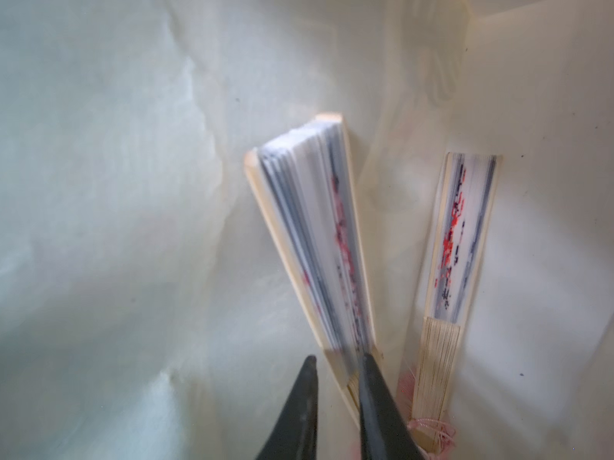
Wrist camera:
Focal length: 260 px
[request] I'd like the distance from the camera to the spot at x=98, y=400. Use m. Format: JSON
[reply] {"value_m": 0.079}
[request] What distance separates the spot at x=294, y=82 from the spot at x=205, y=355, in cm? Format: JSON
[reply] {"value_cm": 8.7}
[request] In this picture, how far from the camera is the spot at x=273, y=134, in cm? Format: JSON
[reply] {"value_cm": 7.6}
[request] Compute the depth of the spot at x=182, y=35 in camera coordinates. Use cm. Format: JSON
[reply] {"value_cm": 6.2}
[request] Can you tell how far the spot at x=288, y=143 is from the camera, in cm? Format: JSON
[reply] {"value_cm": 7.1}
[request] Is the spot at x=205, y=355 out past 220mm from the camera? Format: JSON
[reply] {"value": false}
